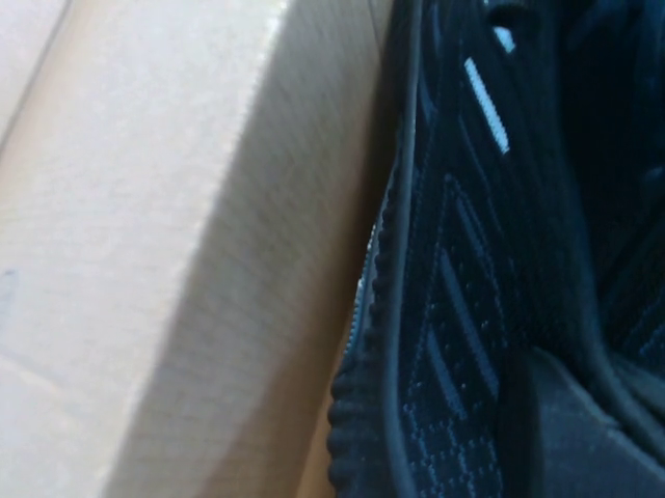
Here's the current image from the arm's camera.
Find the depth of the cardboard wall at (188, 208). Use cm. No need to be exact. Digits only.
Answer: 13
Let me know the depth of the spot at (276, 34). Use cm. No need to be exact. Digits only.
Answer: 13
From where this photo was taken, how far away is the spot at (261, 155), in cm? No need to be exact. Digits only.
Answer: 14
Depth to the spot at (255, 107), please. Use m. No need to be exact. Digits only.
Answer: 0.13
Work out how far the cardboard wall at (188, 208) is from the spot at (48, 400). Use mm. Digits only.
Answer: 53
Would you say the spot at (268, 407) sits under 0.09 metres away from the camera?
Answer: no
